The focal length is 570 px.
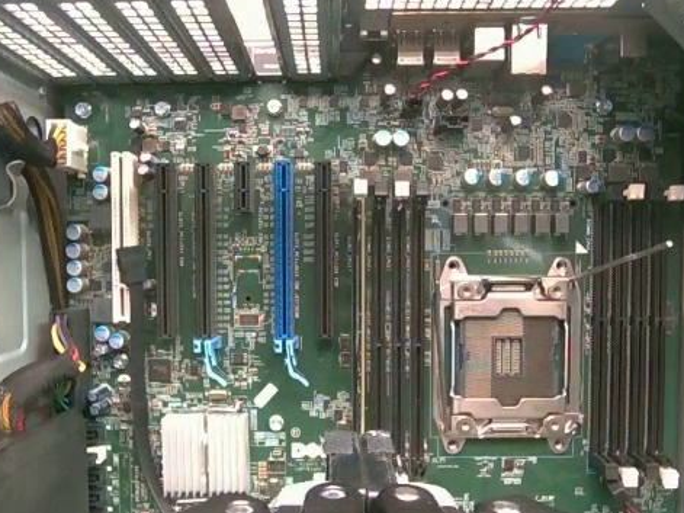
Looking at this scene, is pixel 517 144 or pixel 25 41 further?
pixel 517 144

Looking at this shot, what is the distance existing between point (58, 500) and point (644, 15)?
1.147 ft

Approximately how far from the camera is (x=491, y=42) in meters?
0.276

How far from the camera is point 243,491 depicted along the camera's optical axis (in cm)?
29.6

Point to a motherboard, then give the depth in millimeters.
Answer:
(314,137), 304 millimeters

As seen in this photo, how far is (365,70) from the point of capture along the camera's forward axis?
0.998 ft

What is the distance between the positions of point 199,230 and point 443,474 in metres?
0.183

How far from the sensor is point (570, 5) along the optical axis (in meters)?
0.266

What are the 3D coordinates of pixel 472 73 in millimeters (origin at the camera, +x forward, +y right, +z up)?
(295, 66, 93)

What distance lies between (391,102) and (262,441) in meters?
0.192

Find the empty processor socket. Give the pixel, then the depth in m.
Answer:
(507, 348), 0.302 m

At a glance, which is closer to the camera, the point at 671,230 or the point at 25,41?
the point at 25,41

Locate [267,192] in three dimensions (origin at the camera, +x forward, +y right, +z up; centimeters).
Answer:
(30.3, -3.9, 3.4)

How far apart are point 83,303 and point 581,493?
0.287m

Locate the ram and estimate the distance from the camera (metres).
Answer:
[362, 311], 0.301 metres

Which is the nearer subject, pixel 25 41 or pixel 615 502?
pixel 25 41

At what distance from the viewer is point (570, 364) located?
0.997 ft

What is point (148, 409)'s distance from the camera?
11.90 inches

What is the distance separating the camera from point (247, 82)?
304 millimetres

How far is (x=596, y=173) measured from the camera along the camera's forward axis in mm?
305
